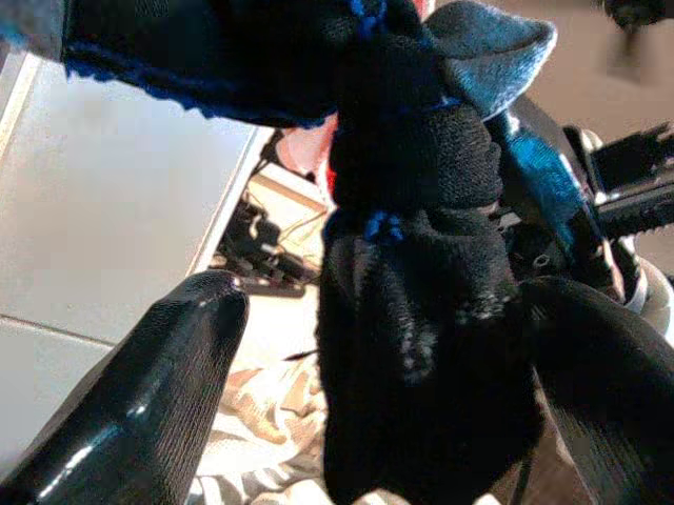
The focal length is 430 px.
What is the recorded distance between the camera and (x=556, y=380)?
8.5cm

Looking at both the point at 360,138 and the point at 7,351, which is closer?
the point at 360,138

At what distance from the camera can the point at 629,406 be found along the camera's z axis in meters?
0.066

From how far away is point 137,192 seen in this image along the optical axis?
270 millimetres

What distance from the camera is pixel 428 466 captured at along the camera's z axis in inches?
3.24

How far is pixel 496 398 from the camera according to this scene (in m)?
0.084

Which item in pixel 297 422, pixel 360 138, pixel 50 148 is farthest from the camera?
pixel 297 422

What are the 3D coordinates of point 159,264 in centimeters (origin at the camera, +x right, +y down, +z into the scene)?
(-12.4, 0.9, 29.1)

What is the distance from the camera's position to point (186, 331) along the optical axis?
71 millimetres

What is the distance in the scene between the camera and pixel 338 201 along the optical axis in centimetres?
9.9

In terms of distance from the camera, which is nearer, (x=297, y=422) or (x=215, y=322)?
(x=215, y=322)

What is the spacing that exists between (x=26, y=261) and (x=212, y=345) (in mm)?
240

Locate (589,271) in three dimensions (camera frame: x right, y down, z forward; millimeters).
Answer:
(74, 6, 128)

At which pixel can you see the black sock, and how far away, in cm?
(410,317), 8.4 cm

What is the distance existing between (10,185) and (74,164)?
34 millimetres

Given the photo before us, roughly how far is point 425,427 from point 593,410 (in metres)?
0.029

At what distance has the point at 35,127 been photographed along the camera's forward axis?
234mm

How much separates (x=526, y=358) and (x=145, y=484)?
2.80 inches
